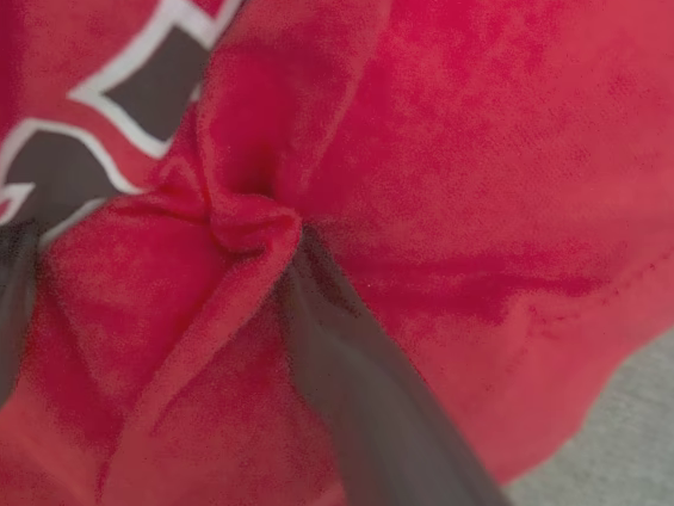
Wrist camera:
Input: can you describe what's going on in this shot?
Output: a dark gripper finger is pressed up against a bunched-up piece of red fabric, with another dark finger partly visible at the left edge. the fabric has a black and white graphic in the upper left, and a grey surface shows in the bottom right corner.
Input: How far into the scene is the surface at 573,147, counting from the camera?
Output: 4 inches
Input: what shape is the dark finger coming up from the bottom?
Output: long and tapered, narrowing towards the tip
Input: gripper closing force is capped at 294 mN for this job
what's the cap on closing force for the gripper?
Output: 294 mN
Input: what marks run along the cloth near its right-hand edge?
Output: a line of stitching
